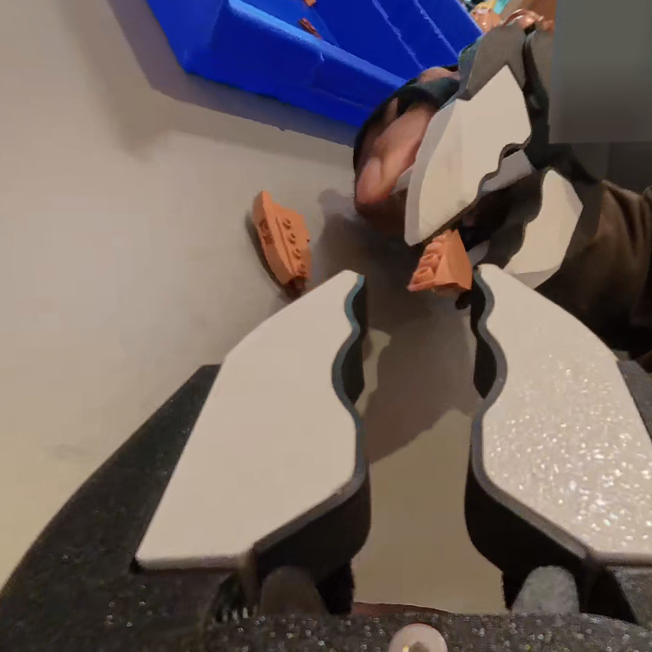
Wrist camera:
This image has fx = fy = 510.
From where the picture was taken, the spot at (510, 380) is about 85mm away.
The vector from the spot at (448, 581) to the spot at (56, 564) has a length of 163mm.
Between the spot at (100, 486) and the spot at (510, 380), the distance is 65mm.
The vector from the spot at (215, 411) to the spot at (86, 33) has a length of 253mm.
